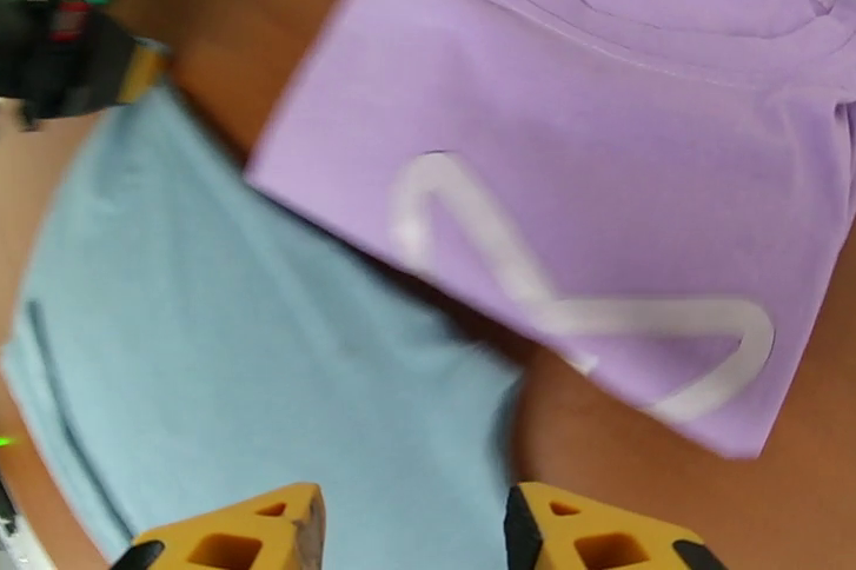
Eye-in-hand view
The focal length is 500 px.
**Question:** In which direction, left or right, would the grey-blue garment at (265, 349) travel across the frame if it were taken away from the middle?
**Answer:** Left

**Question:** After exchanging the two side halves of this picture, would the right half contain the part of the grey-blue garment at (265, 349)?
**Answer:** Yes

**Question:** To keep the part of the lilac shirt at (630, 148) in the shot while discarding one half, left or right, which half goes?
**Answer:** Left

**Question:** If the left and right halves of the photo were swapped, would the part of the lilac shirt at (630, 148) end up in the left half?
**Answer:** Yes

